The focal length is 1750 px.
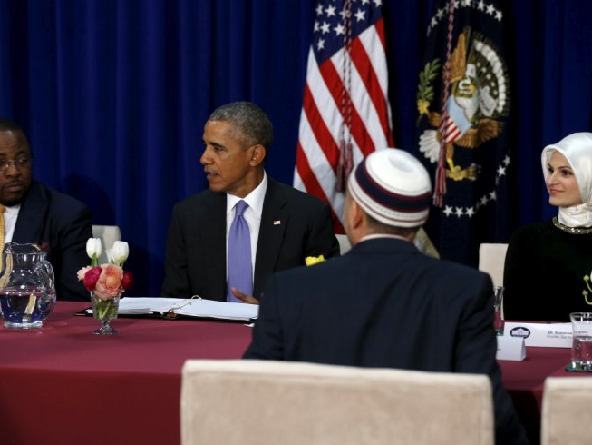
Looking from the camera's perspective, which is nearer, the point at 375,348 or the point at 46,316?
the point at 375,348

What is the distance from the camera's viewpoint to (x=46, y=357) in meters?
4.98

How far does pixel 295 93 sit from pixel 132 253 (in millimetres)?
1426

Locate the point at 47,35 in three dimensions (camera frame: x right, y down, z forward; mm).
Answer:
(-1471, -1103, 10367)

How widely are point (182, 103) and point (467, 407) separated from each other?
278 inches

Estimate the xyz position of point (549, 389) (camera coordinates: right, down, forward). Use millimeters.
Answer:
(449, 294, 3099)

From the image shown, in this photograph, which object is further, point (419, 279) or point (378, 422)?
point (419, 279)

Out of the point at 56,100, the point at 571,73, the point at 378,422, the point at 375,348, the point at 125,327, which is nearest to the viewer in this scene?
the point at 378,422

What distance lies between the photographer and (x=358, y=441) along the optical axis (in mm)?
3119

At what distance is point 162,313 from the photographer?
20.1 feet

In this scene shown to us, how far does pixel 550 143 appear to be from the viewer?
29.5 ft

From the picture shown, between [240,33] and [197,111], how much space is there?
1.71 feet

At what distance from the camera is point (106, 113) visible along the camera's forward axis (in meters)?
10.3

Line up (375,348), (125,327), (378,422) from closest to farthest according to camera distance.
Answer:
(378,422) → (375,348) → (125,327)

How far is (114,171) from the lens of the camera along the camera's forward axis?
10368 mm

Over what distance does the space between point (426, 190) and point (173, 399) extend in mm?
1060

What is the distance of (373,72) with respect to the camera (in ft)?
30.5

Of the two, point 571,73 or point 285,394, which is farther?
point 571,73

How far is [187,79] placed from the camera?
9.93 metres

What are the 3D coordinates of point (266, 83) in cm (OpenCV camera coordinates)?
(-17, -78, 981)

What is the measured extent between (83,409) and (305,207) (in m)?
3.02

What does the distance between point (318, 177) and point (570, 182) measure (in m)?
2.43

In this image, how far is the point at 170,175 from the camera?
10.2 meters
